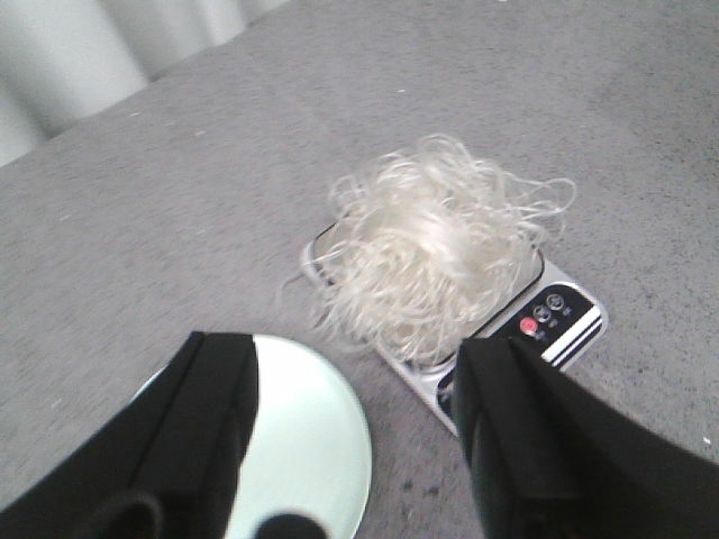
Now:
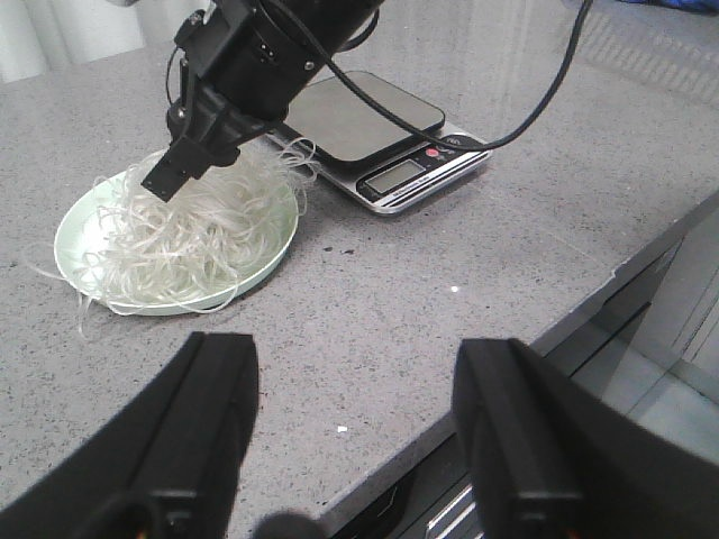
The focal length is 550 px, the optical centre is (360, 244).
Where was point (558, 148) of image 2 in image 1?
[690, 285]
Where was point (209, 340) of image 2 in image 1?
on the gripper
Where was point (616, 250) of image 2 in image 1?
out of view
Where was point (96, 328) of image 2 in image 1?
out of view
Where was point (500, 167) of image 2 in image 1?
[613, 325]
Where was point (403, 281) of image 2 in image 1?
out of view
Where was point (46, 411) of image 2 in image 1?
out of view
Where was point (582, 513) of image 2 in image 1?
on the gripper
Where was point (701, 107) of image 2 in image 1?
out of view
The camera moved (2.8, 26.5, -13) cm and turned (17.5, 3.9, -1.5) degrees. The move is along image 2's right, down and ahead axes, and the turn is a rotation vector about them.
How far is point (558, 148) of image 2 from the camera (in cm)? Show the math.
In image 1: (690, 285)
Lens distortion: small
Without the rotation = (690, 285) rotated by (-17.5, -3.9, 1.5) degrees = (659, 467)
Disparity in y = 467 - 148 = 319 px
Pixels from centre = 467 - 244 = 223 px
Depth = (focal length * move down - pixels from centre * move ahead) / disparity = (550 * 26.5 - 223 * (-13)) / 319 = (14575 - (-2899)) / 319 = 17474 / 319 = 54.8 cm
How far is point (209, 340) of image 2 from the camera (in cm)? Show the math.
In image 1: it moves with the camera, so can't triangulate
Depth: about 10.3 cm
